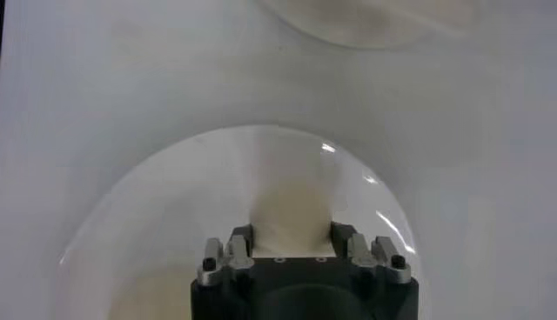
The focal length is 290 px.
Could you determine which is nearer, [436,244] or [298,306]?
[298,306]

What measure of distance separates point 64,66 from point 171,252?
0.17 metres

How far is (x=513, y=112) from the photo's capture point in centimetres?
32.3

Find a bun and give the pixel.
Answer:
(291, 213)

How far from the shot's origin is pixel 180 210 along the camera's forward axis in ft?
0.79

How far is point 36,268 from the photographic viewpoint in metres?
0.22

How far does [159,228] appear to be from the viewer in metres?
0.23

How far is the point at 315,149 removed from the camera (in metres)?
0.25

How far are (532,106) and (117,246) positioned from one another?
452 mm

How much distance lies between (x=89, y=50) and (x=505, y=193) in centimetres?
43.9

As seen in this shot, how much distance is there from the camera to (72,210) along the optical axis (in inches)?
9.04

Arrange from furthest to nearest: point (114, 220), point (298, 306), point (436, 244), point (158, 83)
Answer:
point (436, 244) > point (158, 83) > point (114, 220) > point (298, 306)

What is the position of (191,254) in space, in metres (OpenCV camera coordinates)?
(-0.076, 0.076, 0.244)

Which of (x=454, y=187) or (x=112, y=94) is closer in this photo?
(x=112, y=94)

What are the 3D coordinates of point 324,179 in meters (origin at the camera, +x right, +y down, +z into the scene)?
(0.039, 0.013, 0.261)

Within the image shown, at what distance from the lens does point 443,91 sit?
304mm

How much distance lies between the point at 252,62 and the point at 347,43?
9.6 centimetres

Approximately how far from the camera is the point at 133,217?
226 mm
